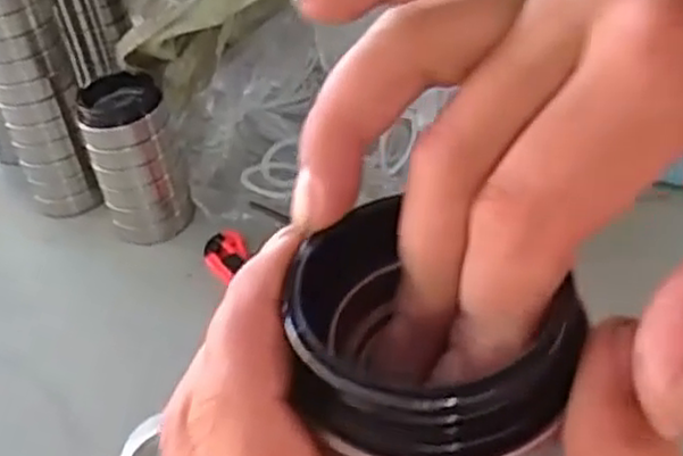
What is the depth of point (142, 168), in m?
0.62
